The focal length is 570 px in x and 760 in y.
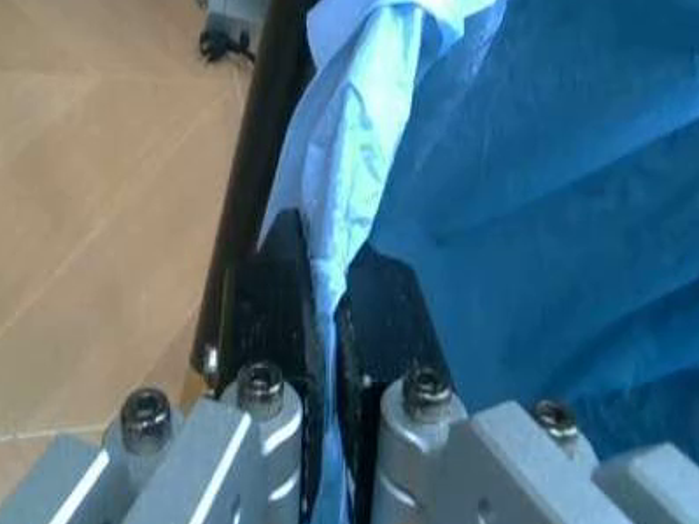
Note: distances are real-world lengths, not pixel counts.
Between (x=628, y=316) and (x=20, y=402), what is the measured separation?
0.545 meters

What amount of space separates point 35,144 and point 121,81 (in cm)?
14.8

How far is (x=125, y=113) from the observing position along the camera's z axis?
2.474ft

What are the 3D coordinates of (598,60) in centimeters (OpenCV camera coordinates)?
(7.3, -4.5, 17.9)

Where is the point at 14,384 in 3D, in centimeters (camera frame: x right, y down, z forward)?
(-34.5, 9.6, 54.6)

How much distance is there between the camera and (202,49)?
2.783 feet

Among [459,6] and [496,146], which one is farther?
[496,146]

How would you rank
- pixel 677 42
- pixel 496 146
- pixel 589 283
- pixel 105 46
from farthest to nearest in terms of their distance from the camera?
pixel 105 46
pixel 589 283
pixel 496 146
pixel 677 42

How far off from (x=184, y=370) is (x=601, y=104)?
523 mm

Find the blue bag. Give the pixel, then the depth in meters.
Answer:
(582,172), 0.205 meters

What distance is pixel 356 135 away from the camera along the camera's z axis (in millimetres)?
103

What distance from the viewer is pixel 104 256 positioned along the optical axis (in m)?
0.647

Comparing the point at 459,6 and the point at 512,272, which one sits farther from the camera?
the point at 512,272

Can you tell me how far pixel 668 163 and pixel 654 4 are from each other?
0.054m

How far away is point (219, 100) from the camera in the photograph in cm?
82.3

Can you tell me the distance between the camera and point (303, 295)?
0.353 feet

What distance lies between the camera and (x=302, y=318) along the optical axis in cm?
10.2

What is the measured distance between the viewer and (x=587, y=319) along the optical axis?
0.784 ft
